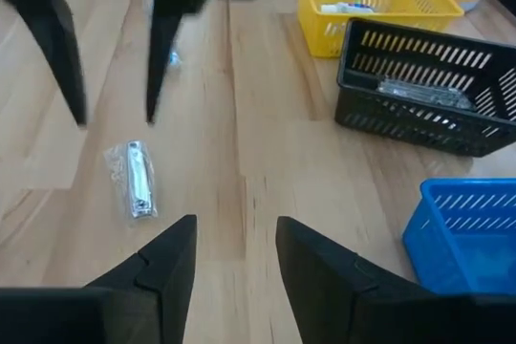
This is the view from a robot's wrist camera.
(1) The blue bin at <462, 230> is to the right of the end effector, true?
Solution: yep
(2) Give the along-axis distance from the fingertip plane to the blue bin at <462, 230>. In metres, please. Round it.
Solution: About 0.10 metres, forward only.
